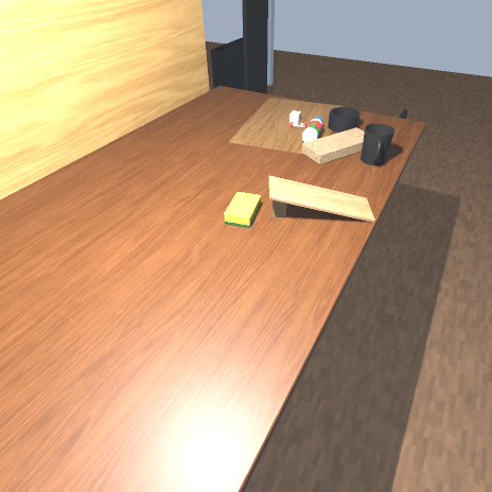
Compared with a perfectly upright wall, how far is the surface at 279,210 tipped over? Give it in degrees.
around 0 degrees

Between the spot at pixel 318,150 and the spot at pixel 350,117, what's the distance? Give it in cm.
around 22 centimetres

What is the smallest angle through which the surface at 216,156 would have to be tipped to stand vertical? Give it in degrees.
around 90 degrees

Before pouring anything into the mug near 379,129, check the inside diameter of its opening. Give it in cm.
around 7 centimetres

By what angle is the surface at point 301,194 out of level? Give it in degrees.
around 15 degrees

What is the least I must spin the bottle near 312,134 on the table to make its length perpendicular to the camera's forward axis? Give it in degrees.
around 69 degrees

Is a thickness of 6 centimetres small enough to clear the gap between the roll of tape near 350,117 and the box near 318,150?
no

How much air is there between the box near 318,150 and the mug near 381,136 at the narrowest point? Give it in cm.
around 2 centimetres

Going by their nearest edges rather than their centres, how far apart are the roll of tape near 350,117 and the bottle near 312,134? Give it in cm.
around 2 centimetres

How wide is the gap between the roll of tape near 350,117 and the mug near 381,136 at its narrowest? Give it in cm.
around 14 centimetres

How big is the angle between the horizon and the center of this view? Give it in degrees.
around 42 degrees

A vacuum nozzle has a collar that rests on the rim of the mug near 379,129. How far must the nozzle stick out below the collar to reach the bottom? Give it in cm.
around 8 centimetres

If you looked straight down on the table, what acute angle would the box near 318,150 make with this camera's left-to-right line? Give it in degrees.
around 29 degrees

